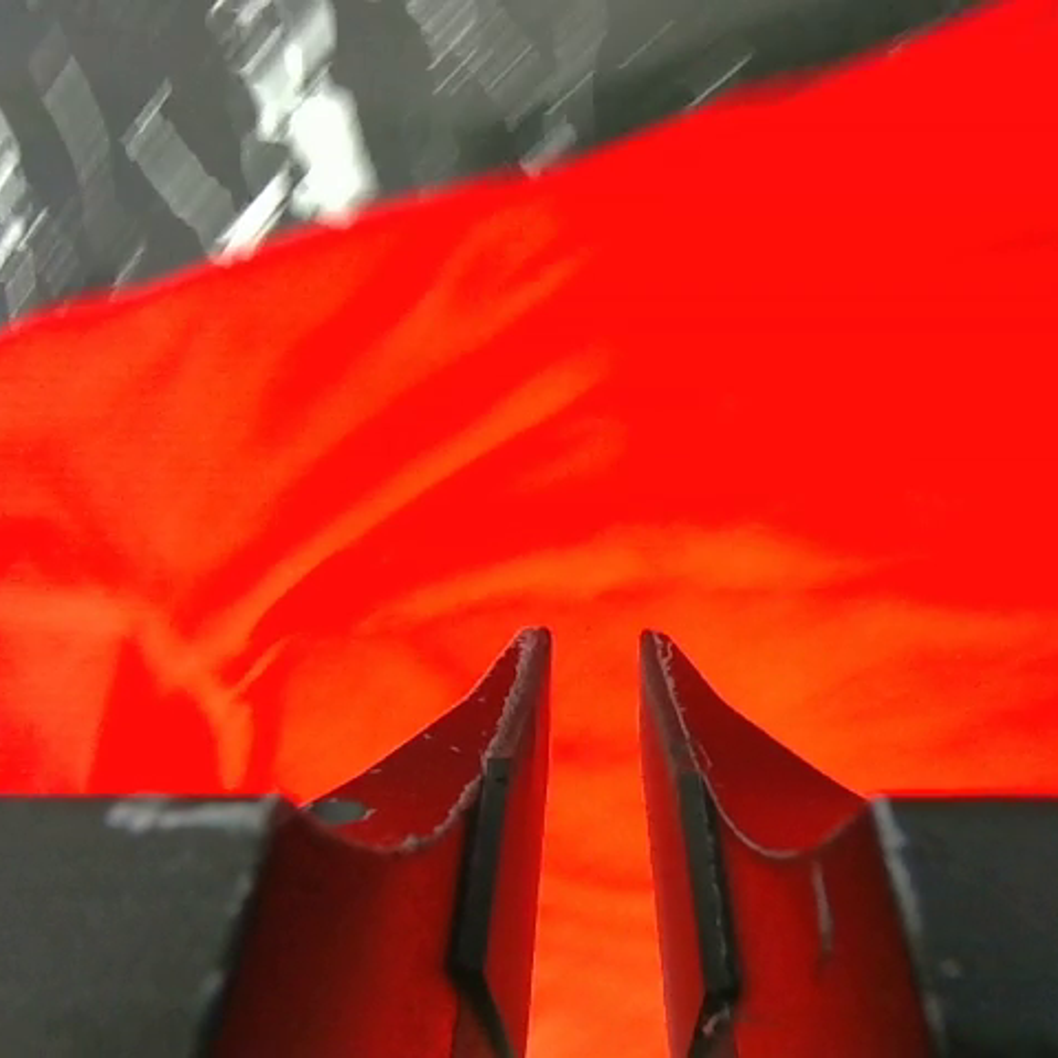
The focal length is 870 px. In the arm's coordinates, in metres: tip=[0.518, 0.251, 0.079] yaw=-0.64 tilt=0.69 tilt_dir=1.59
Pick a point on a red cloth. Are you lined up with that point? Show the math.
Red cloth: at (873, 384)
Where the gripper would land, going straight down: (711, 542)
Offset right in the image ≈ 0.034 m
Offset up in the image ≈ 0.040 m
Image right, in the arm's axes = (cos(yaw), sin(yaw)) = (cos(-0.64), sin(-0.64)) = (0.802, -0.597)
Image up, in the arm's axes = (-sin(yaw), cos(yaw)) = (0.597, 0.802)
Move = offset right * image right + offset up * image up = 0.034 * (0.802, -0.597) + 0.040 * (0.597, 0.802) = (0.051, 0.012) m
Target = tip + move = (0.518, 0.251) + (0.051, 0.012) = (0.569, 0.263) m
Length of the move = sqrt(0.051^2 + 0.012^2) = 0.052 m
Lined up (within 0.02 m)? 0.052 >= 0.02, so no
